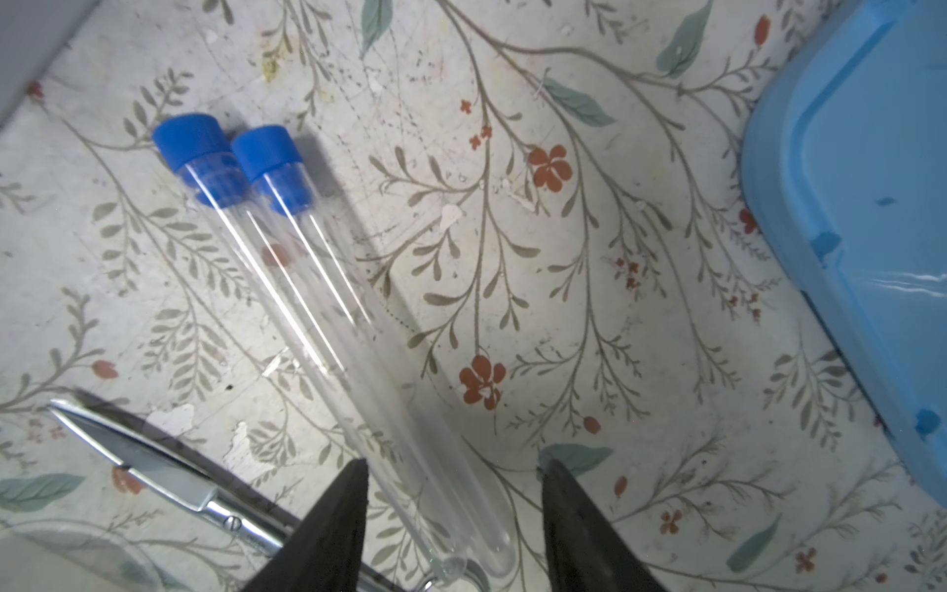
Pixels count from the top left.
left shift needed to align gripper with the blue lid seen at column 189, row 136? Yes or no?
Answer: Yes
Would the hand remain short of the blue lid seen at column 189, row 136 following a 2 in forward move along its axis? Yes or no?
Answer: No
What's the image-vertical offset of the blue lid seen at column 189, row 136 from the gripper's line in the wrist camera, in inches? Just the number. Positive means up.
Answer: +3.2
